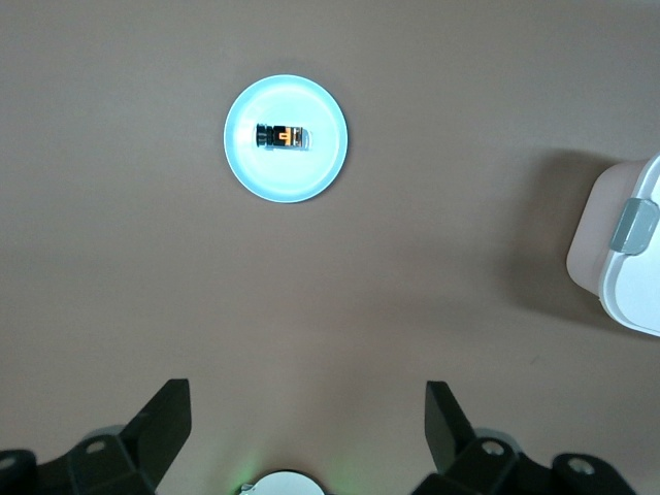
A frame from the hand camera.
Looking at the blue plate, how wide is it? Answer in m.
0.183 metres
